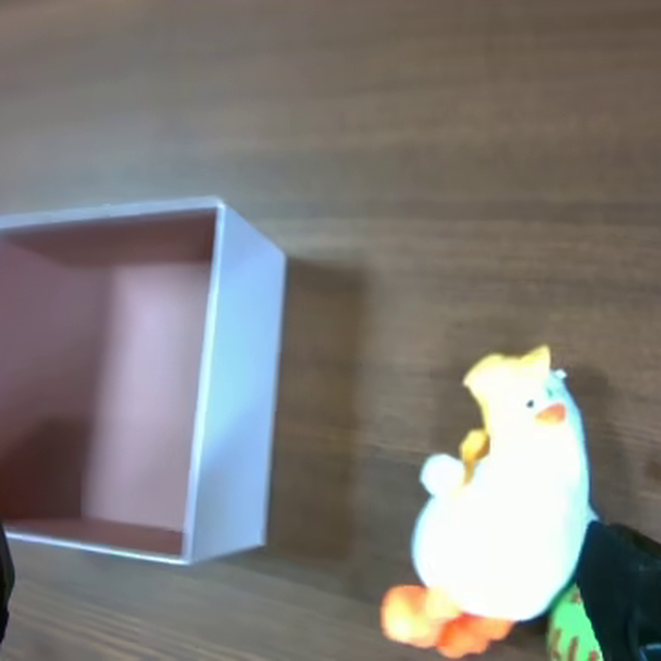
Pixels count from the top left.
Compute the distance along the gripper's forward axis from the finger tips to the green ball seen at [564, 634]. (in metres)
~0.118 m
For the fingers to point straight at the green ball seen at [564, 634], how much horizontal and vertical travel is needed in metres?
Right by 0.116 m / down by 0.170 m
